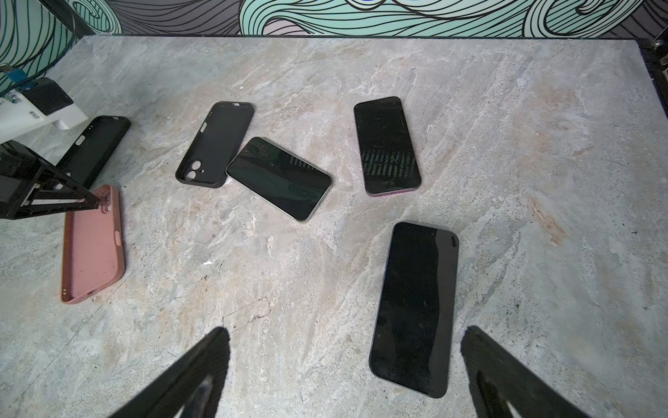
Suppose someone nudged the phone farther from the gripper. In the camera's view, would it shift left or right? Right
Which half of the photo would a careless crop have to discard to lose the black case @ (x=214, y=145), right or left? Left
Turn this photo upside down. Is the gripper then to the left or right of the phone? Right
